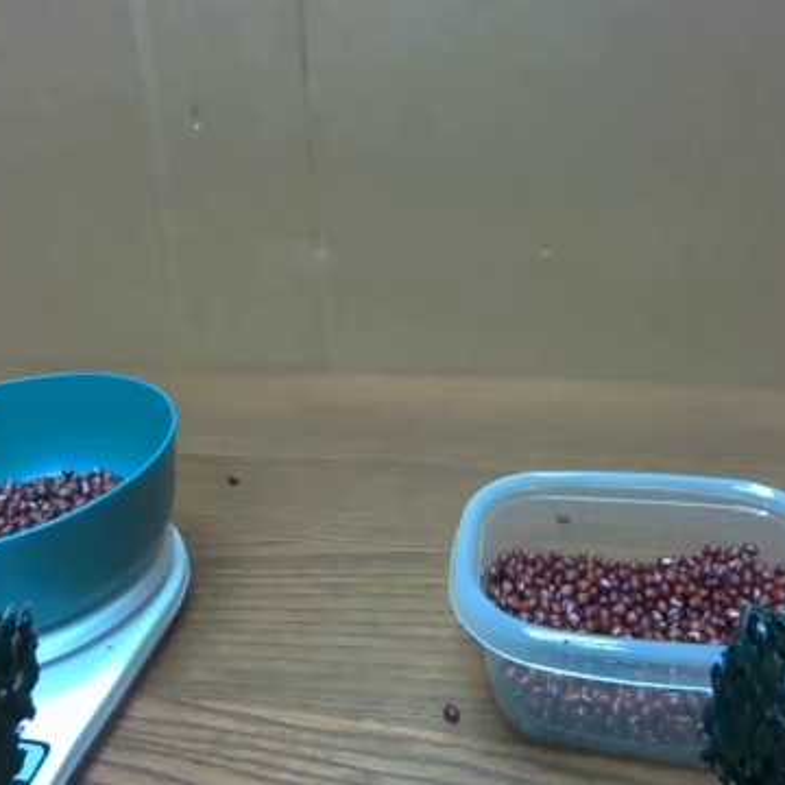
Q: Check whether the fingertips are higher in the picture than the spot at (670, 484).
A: no
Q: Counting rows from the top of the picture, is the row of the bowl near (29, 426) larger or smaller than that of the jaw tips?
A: smaller
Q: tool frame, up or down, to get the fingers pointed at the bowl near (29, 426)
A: down
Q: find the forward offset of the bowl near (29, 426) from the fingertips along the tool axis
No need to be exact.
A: 11 inches
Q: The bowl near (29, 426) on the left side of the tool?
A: yes
